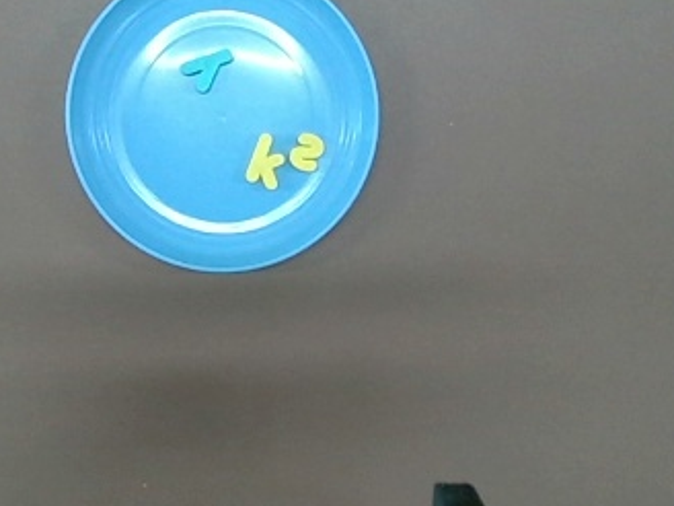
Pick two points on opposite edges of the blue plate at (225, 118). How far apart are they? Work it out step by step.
Physical size ≈ 19.8 cm
Edge pixels: (66, 114), (379, 114)
Size in pixels = 379 − 66 = 313 px
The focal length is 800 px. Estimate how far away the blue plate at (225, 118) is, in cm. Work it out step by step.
Depth = focal length × physical size ÷ size in pixels = 800 × 19.8 ÷ 313 = 50.6 cm
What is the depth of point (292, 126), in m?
0.521
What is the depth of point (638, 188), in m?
0.532
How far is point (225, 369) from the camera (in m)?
0.546
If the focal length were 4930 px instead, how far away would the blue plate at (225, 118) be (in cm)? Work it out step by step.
Depth = focal length × physical size ÷ size in pixels = 4930 × 19.8 ÷ 313 = 311.9 cm
